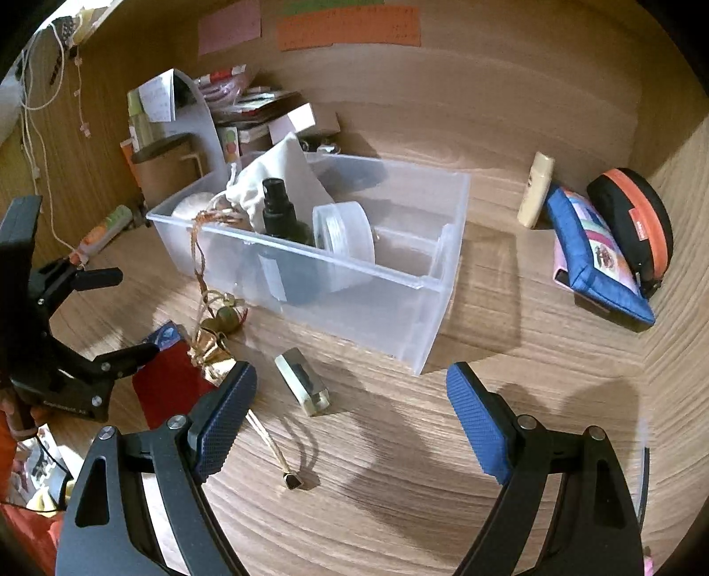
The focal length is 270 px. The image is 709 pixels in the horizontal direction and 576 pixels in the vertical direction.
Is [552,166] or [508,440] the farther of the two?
[552,166]

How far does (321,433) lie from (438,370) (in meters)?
0.086

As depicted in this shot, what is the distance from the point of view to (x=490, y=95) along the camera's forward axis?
0.240 metres

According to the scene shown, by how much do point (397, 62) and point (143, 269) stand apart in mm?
407

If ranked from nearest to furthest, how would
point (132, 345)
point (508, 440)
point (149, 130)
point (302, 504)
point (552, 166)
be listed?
1. point (508, 440)
2. point (302, 504)
3. point (132, 345)
4. point (552, 166)
5. point (149, 130)

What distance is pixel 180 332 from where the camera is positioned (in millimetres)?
193

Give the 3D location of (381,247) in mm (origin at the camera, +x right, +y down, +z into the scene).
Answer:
(31, -46, 264)

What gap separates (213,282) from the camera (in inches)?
8.87

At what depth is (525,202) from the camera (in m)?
0.285

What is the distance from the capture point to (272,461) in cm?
13.0

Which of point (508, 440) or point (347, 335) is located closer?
point (508, 440)

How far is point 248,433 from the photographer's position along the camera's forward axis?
141 millimetres

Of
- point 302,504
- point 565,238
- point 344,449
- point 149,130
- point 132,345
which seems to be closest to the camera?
point 302,504

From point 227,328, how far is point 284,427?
8.8 centimetres

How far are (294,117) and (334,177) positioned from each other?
0.116 m

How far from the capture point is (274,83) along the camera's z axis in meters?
0.321

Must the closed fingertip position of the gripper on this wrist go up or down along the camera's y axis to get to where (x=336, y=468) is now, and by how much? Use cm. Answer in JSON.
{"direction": "down", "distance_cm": 5.9}

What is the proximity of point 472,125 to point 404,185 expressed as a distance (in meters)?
0.158

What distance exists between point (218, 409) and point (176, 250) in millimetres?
200

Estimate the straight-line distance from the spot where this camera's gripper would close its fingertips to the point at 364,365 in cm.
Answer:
4.9

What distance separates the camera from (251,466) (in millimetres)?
127

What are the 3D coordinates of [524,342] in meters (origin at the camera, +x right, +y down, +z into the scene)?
(0.138, 0.037, 0.182)

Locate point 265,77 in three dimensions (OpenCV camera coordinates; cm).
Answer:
(-13.2, -34.2, 31.5)

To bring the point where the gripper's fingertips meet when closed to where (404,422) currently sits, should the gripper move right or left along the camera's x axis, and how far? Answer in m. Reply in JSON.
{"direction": "right", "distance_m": 0.031}

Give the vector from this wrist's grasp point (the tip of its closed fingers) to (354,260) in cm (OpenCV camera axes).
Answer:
(0.1, -5.3, 0.4)

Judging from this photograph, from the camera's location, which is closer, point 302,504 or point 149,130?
point 302,504

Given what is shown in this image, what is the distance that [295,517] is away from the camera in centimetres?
10.7
